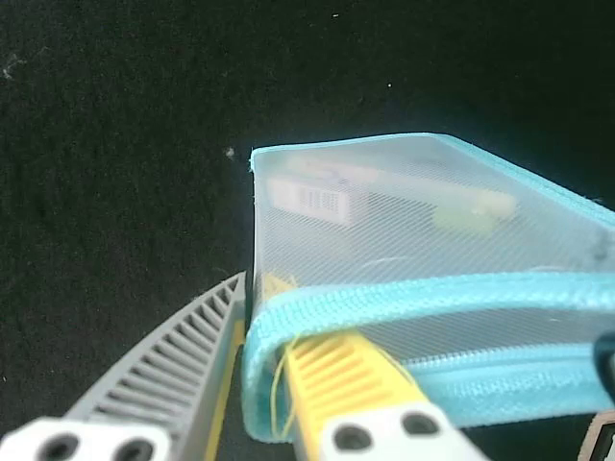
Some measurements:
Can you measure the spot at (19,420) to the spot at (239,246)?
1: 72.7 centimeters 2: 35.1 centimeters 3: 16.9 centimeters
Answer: 3
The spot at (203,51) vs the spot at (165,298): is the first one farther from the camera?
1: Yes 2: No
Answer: 2
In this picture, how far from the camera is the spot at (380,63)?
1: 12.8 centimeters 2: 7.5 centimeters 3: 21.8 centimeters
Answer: 3
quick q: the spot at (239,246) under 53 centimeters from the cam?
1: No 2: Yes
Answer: 2
